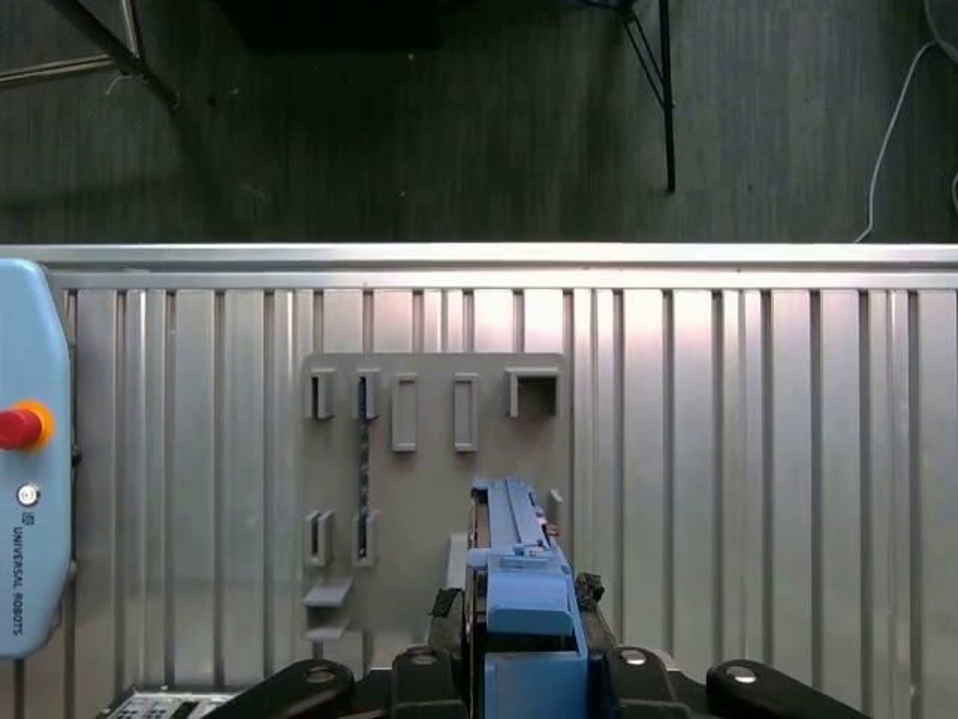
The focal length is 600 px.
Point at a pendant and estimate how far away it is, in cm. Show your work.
Position in the image: (30, 451)
Edge pixels: (36, 264), (36, 650)
Apparent size = 650 - 264 = 386 px
Real size ≈ 28.4 cm
Distance from the camera = focal length × real size / apparent size = 600 × 28.4 / 386 = 44.1 cm
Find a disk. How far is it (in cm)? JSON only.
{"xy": [517, 562], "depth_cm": 14.9}
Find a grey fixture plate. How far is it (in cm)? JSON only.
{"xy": [436, 451], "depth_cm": 45.8}
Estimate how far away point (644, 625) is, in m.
0.470
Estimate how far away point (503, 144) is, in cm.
129.0
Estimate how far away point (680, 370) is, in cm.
47.1
